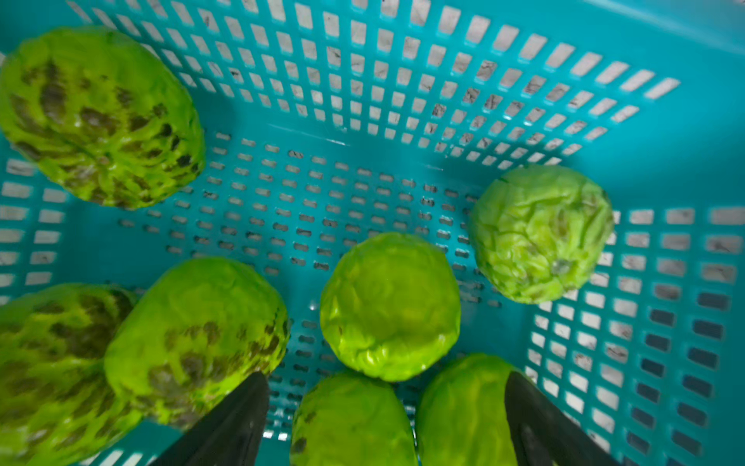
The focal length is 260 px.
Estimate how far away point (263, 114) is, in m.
0.158
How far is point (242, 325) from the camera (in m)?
0.112
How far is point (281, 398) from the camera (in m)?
0.167
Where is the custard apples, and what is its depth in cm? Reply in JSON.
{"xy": [390, 306], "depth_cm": 11.6}
